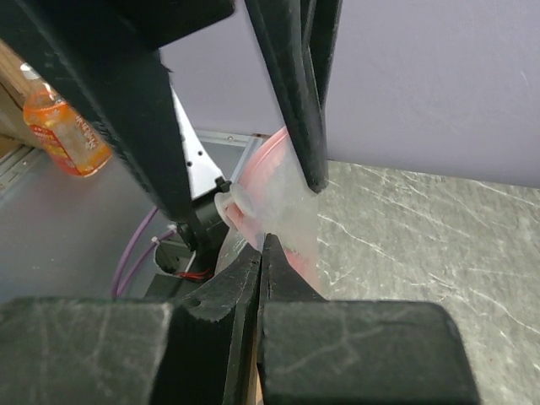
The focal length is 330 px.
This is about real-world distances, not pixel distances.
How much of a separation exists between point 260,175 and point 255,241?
0.041 metres

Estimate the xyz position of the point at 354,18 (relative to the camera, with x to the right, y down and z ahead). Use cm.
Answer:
(11.6, -27.1, 48.8)

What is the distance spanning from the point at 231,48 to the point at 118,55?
0.526m

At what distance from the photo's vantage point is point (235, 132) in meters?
0.710

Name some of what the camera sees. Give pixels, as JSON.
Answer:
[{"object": "white slider", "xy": [232, 203]}]

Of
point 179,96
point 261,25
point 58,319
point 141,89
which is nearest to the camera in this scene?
point 58,319

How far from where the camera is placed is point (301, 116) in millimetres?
93

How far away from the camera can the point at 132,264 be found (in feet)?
1.651

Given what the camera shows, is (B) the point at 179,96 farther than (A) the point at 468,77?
Yes

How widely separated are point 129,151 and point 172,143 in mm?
17

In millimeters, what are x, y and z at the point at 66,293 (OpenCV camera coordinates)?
(-304, 133, 474)

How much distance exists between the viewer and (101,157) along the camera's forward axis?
64.7 centimetres

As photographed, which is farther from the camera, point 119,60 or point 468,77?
point 468,77

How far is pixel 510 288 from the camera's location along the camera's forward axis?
17.77 inches

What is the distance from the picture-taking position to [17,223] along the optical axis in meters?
0.572

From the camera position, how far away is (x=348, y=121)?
61.4 cm

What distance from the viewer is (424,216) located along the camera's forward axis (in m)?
0.542

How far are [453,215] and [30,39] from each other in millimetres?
582
